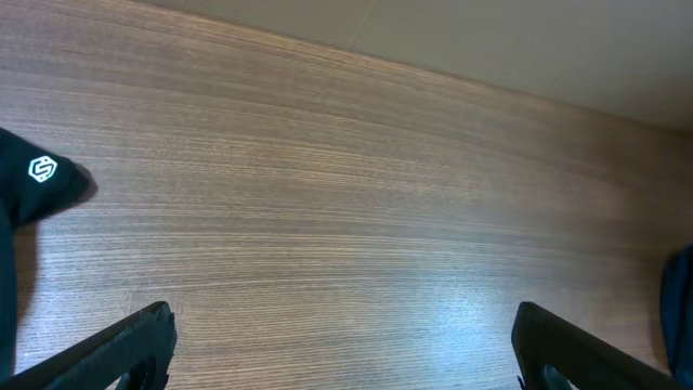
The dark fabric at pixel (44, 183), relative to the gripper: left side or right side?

For alignment with the dark fabric at pixel (44, 183), the direction of travel is left.

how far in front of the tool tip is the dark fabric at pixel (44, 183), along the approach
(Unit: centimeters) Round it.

Counting only the direction the gripper points, the dark fabric at pixel (44, 183) is ahead of the jaw tips by 16 cm.

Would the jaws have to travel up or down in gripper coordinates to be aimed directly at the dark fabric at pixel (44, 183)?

To aim directly at the dark fabric at pixel (44, 183), the end effector must shift, in its own frame, down.

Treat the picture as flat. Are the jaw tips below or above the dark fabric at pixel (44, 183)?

The jaw tips appear below the dark fabric at pixel (44, 183) in the picture.

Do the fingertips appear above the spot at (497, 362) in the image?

Yes.

